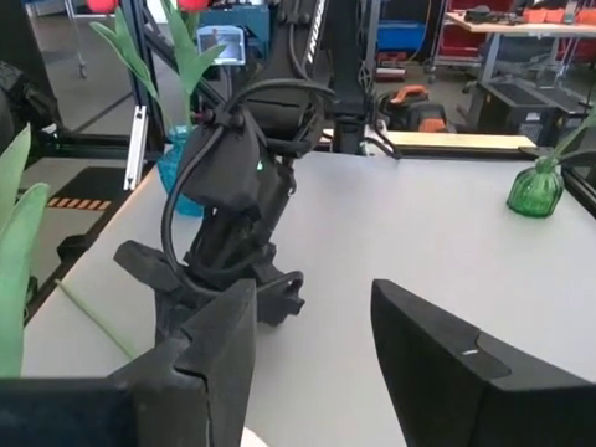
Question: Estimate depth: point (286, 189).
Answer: About 363 millimetres

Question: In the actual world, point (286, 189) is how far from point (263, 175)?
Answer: About 49 millimetres

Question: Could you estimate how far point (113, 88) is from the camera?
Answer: About 3537 millimetres

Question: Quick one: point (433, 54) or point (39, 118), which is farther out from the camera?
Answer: Point (433, 54)

